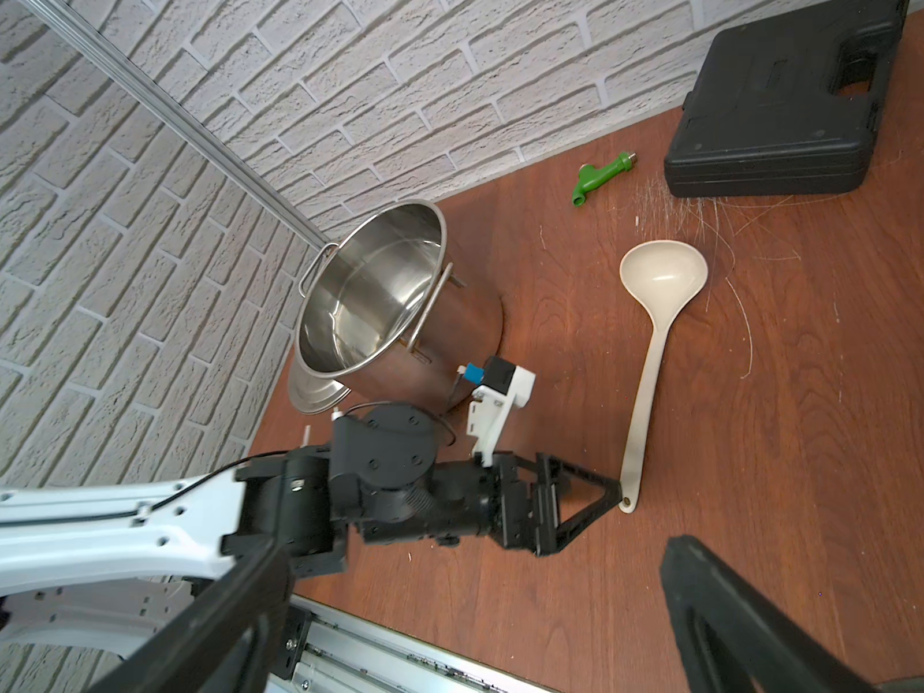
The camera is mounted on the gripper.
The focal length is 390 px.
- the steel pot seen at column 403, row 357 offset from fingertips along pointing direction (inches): 13.0
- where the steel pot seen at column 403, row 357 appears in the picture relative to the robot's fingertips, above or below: above
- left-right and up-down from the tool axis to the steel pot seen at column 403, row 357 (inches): left by 3.6 and down by 5.0
